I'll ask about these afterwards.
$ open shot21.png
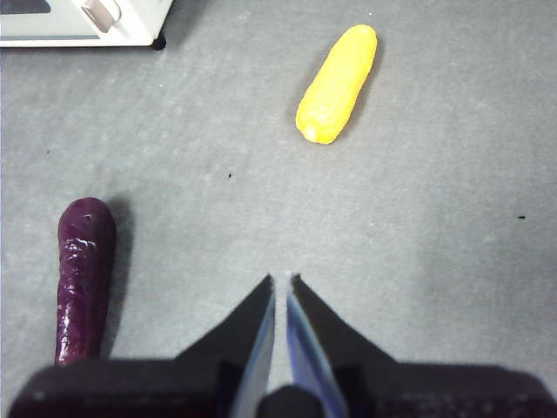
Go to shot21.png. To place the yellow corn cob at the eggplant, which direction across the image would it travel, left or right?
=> left
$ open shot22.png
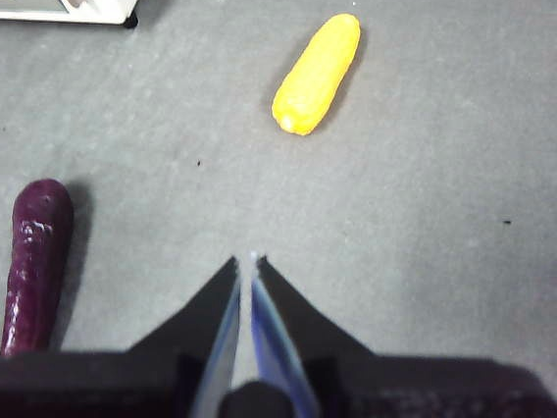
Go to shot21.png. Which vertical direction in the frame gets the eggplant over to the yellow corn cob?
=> up
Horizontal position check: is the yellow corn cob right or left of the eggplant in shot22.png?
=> right
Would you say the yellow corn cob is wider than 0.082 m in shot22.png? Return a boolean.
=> false
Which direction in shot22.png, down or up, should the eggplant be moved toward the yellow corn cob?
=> up
